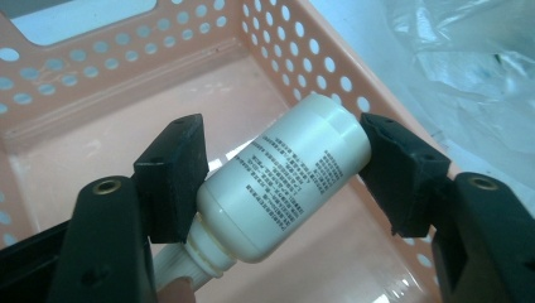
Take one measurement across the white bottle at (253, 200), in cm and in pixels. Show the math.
Real size ≈ 2.7 cm
Endpoints: (223, 167), (287, 236)
Apparent size = sqrt((287 - 223)^2 + (236 - 167)^2) = 94 px
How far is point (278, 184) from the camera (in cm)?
7.0
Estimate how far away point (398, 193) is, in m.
0.073
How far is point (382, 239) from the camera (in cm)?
18.6
